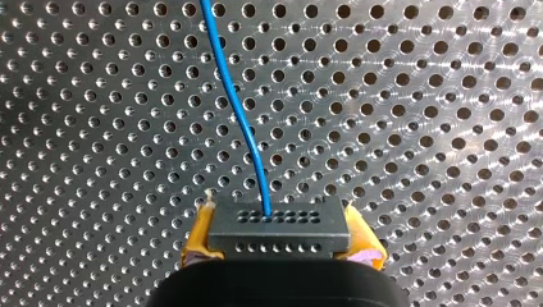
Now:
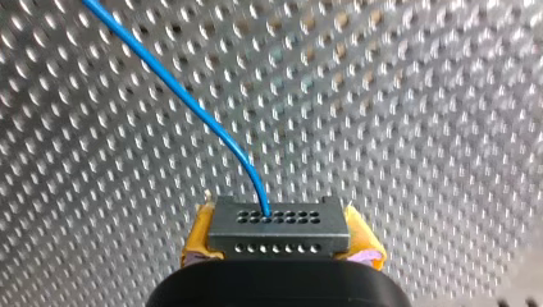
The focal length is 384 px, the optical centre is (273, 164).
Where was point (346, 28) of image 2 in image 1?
out of view
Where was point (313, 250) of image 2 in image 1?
moved
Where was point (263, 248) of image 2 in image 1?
moved
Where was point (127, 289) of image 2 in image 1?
out of view
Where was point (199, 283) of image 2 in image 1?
on the gripper
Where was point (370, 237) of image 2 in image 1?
on the gripper
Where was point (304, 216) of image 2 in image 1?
on the gripper
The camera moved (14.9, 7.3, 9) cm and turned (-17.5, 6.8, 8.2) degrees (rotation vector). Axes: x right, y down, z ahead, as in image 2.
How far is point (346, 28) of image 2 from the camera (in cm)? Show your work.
In image 1: out of view, so can't triangulate
Depth by eye ≈ 23.3 cm
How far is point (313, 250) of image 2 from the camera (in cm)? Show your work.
In image 1: it moved, so can't triangulate
Depth by eye ≈ 11.3 cm
